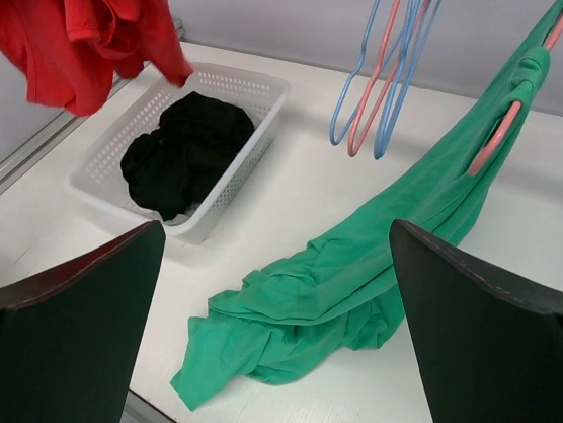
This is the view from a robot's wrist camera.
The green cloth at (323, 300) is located 267 mm from the end effector's fingertips.
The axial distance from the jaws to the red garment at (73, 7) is 282 mm.
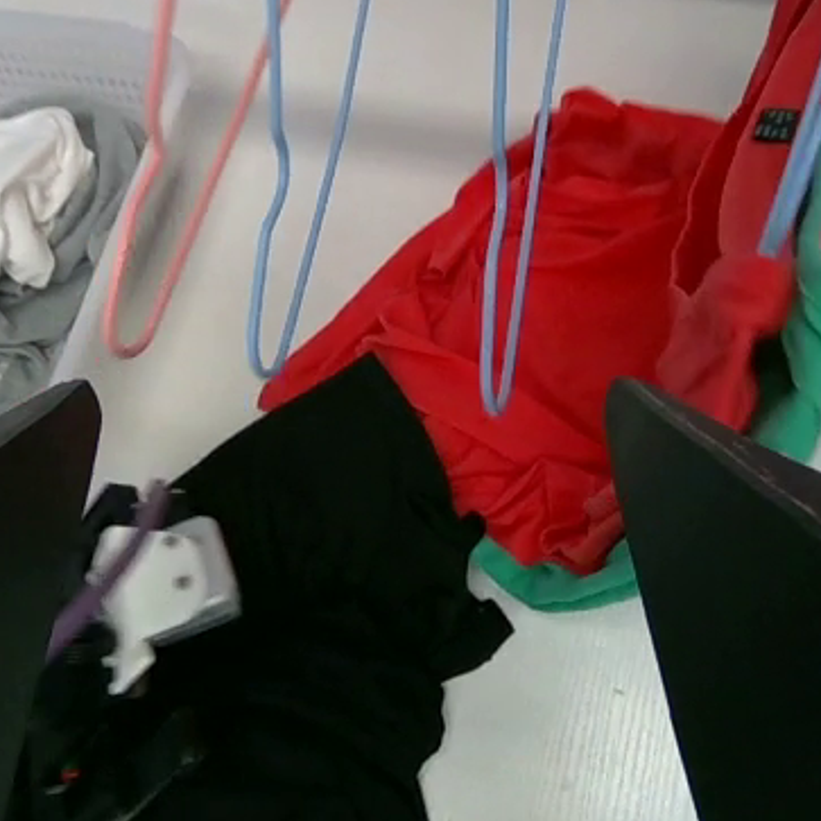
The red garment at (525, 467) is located 372 mm from the end effector's fingertips.
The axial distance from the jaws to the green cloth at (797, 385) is 40 mm.
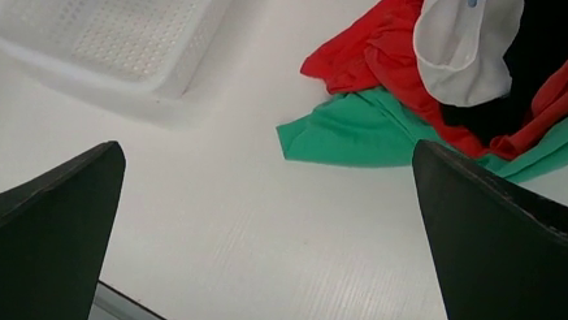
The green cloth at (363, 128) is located 367 mm from the end effector's fingertips.
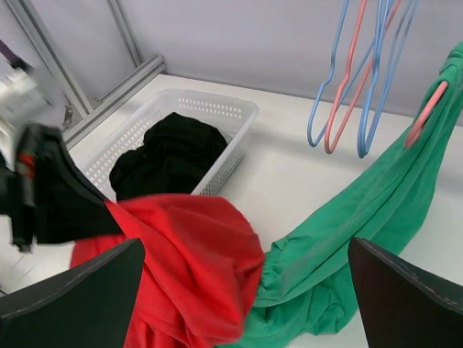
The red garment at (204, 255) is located 228 mm from the end effector's fingertips.
